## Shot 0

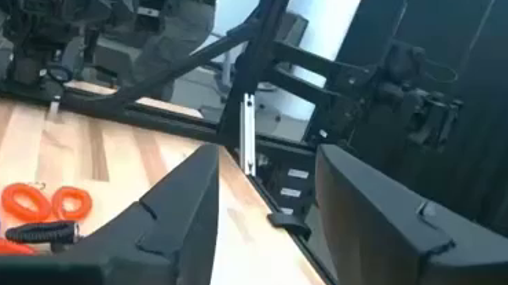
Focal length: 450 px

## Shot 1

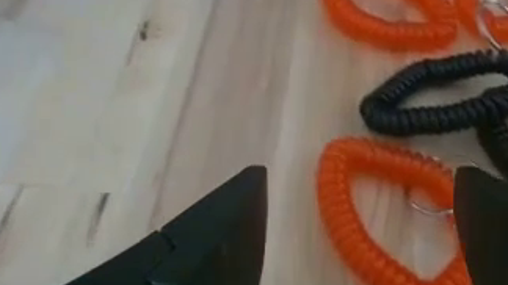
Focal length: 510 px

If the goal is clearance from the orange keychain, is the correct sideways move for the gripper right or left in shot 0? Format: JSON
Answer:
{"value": "right"}
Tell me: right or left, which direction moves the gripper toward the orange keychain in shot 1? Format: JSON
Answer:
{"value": "right"}
